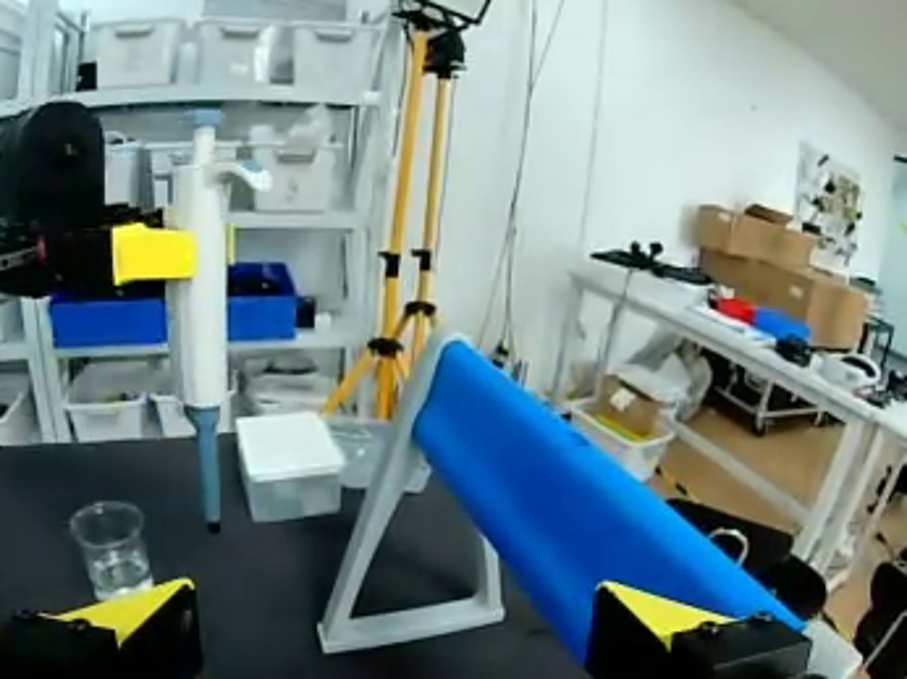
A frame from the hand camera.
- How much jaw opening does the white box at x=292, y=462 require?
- 106 millimetres
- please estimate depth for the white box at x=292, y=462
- 577 millimetres
